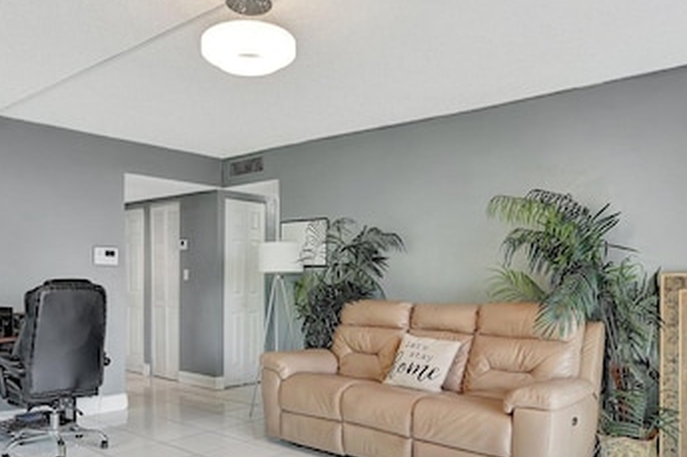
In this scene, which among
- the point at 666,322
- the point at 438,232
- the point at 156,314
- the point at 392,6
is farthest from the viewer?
the point at 156,314

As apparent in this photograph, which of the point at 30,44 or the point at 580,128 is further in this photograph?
the point at 580,128

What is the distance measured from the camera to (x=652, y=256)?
3.74 metres

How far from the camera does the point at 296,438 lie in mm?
3980

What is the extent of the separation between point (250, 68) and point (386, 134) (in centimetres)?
241

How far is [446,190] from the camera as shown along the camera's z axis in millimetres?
4731

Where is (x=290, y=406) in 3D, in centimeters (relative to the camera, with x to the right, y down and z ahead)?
(-38, 126, 401)

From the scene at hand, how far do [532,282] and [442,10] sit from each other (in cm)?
198

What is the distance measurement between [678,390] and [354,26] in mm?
2809

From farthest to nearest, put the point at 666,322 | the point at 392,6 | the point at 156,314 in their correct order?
the point at 156,314 → the point at 666,322 → the point at 392,6

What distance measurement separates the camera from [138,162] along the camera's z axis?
569cm

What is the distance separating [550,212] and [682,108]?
97 centimetres

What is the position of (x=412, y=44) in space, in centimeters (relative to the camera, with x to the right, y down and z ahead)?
(38, -101, 341)

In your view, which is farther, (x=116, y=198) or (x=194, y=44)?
(x=116, y=198)

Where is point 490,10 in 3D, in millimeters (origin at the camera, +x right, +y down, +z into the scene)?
(711, -1046, 2999)

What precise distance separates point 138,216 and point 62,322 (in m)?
3.76

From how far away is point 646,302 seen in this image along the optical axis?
3.65 m

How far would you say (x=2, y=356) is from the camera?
3849 mm

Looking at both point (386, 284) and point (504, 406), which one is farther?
point (386, 284)

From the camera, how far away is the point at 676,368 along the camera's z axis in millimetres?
3502

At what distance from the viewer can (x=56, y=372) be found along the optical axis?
3.88 metres

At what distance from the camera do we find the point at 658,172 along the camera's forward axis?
12.4 ft

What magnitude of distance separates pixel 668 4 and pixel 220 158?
4.53 m
